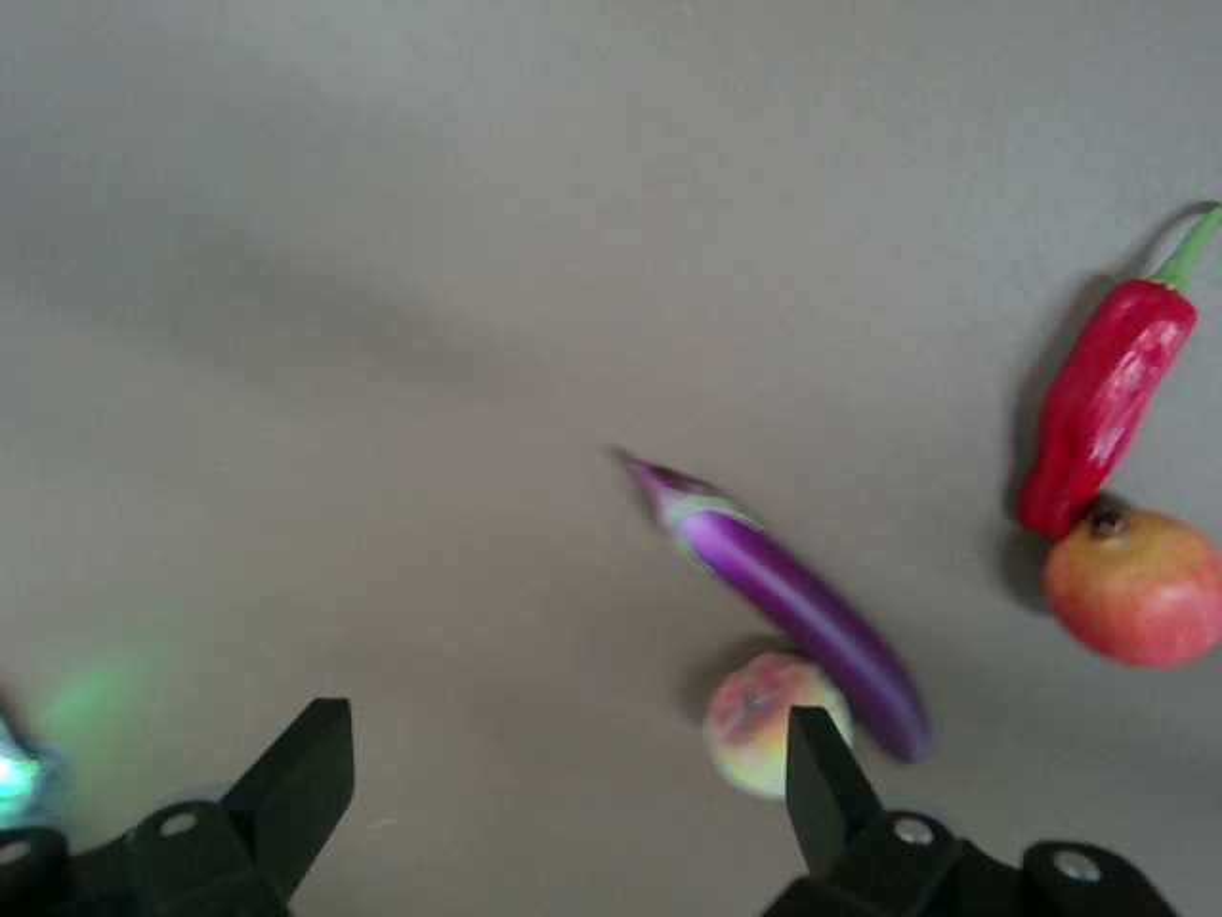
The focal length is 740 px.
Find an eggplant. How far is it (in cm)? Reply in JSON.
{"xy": [791, 600], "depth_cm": 39.2}
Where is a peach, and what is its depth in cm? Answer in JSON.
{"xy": [758, 725], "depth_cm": 40.9}
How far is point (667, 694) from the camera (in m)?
0.470
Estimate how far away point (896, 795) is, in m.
0.478
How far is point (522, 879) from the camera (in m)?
0.539
